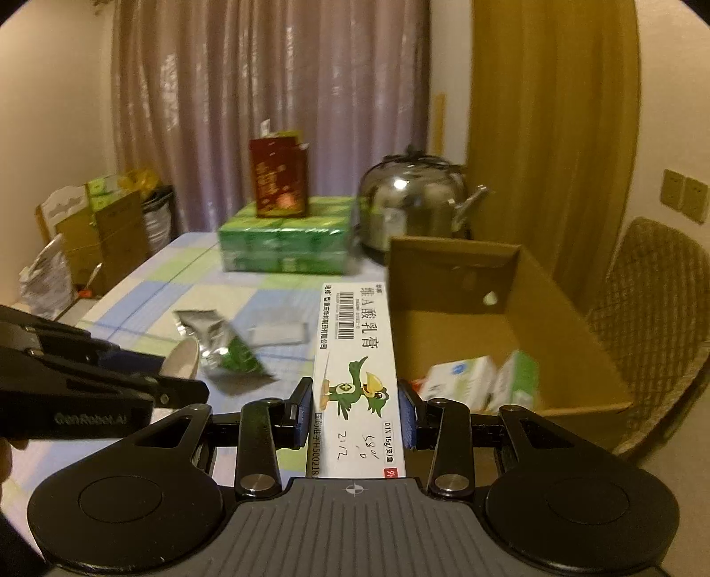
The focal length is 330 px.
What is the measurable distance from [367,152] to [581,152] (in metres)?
1.031

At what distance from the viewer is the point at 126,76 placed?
127.3cm

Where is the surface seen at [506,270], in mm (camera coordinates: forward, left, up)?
(480, -243, 57)

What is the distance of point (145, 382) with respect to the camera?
0.478 ft

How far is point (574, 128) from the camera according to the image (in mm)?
589

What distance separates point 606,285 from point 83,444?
1.096m

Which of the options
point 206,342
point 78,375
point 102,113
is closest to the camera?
point 78,375

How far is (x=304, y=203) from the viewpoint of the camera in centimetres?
64.1

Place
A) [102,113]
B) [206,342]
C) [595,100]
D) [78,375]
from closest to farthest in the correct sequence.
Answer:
[78,375] → [206,342] → [595,100] → [102,113]

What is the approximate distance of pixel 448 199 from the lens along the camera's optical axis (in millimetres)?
610

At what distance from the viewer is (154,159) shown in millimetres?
1546

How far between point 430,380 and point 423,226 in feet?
1.276

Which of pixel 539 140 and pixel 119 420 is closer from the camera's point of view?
pixel 119 420

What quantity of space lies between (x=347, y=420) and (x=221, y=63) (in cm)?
177.8

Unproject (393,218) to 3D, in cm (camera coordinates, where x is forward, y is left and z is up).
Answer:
(64.5, -8.4, 17.8)

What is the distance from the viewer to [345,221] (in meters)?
0.634

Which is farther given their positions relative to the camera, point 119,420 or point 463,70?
point 463,70

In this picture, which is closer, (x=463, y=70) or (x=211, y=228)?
(x=463, y=70)

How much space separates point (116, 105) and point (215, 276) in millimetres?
1787

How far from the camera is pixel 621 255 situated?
625 millimetres

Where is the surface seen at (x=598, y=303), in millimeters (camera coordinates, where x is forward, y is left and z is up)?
(711, -662, 10)

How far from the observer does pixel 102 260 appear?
1053 millimetres

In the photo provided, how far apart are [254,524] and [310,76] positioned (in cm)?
169.2
